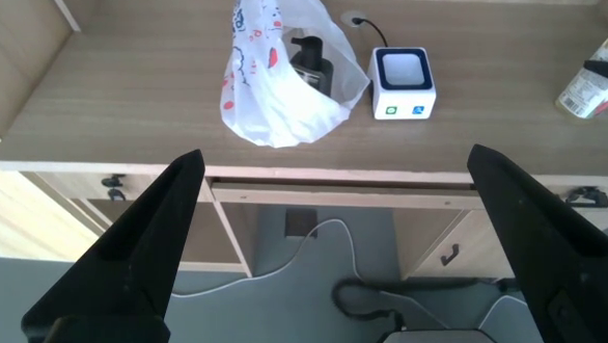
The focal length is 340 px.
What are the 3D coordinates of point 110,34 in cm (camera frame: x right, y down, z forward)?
(-39.0, -27.5, 68.8)

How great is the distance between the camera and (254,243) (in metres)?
1.126

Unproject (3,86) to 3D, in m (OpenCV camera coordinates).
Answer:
(-0.497, -0.140, 0.564)

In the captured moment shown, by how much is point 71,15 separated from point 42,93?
180 millimetres

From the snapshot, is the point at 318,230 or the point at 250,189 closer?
the point at 250,189

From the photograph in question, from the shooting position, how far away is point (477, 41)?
699 millimetres

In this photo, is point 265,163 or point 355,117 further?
point 355,117

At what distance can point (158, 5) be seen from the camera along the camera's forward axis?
746 mm

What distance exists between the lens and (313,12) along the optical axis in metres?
0.604

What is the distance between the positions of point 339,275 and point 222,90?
2.542ft

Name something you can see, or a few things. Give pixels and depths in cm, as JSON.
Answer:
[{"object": "white plastic shopping bag", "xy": [277, 95], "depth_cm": 46.9}, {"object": "white scanner", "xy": [403, 79], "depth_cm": 54.8}]

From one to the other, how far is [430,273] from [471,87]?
2.052 ft

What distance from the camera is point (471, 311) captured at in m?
1.070

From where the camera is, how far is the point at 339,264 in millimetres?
1142

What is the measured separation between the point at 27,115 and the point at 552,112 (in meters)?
0.894

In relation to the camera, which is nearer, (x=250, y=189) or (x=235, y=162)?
(x=235, y=162)

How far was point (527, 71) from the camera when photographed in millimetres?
655

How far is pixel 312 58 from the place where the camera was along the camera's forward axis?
0.483 m
